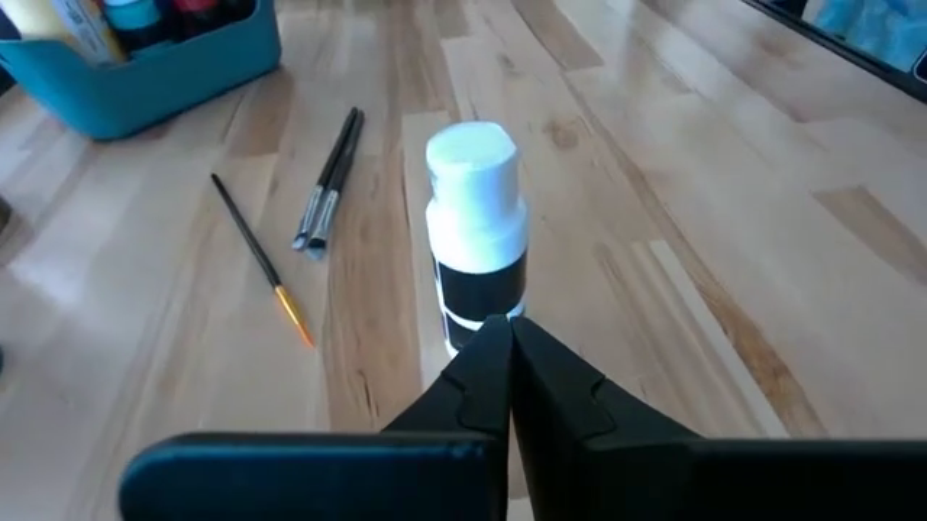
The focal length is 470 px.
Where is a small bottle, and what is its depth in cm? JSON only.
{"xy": [478, 210], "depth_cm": 13.8}
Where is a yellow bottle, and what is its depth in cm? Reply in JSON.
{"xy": [47, 26], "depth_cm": 30.1}
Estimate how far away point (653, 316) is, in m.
0.213
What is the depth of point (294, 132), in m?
0.346
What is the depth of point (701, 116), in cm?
32.8
